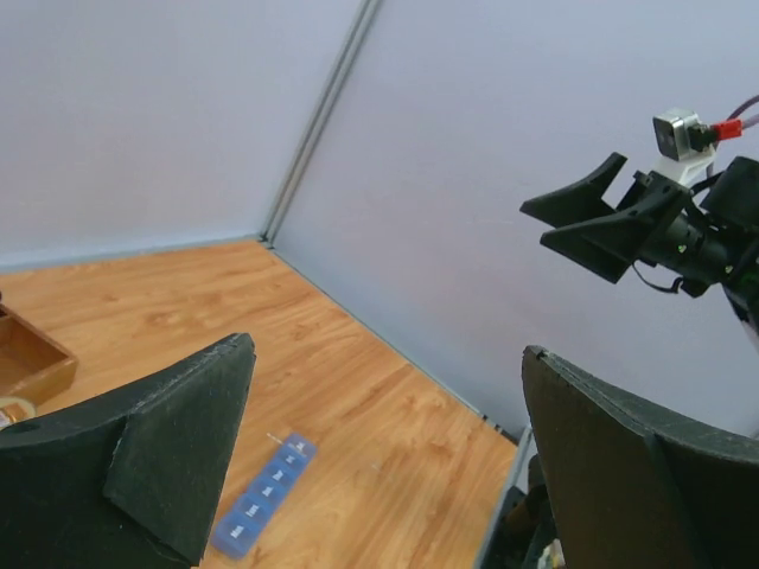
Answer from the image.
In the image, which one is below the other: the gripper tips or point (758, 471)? point (758, 471)
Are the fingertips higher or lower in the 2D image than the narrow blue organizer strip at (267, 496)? higher
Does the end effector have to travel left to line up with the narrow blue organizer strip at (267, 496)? yes
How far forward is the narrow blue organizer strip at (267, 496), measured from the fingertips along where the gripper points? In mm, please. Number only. 66
